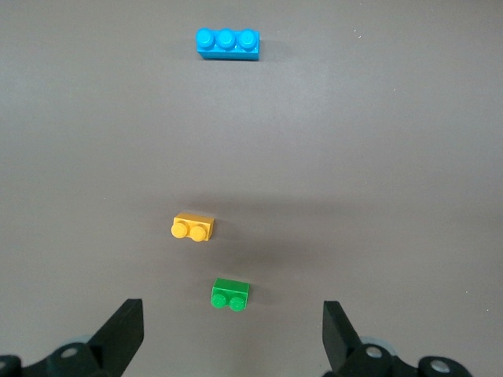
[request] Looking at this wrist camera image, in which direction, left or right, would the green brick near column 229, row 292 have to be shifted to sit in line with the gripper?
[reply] right
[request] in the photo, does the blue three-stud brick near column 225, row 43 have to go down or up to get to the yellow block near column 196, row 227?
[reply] down
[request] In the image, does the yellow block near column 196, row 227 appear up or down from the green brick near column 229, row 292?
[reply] up
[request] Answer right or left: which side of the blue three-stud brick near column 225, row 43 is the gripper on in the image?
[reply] right
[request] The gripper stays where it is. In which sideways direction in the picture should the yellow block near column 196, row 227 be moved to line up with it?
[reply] right
